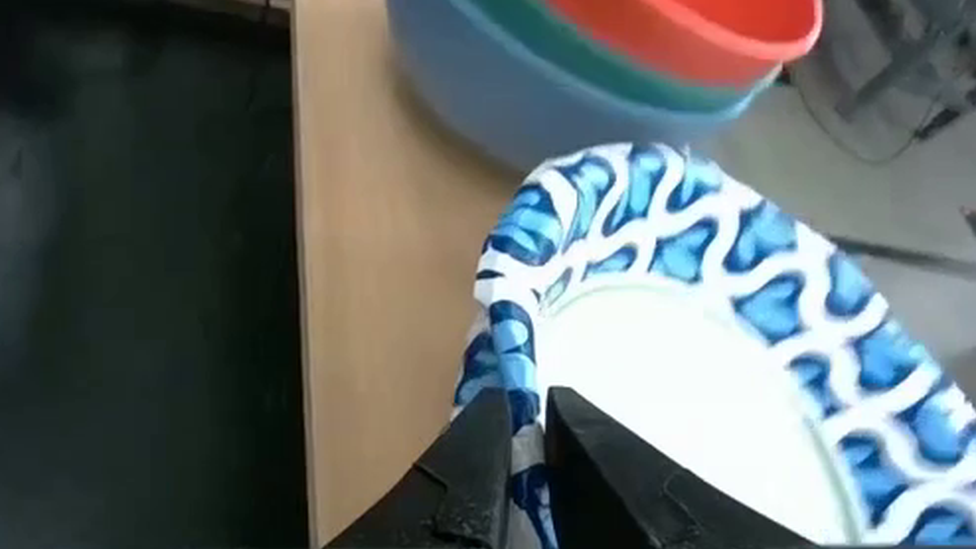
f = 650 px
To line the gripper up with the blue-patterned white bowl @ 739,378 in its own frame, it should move 7.2 cm to the right and 3.4 cm down.
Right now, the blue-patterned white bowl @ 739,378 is 11.8 cm from the gripper tips.
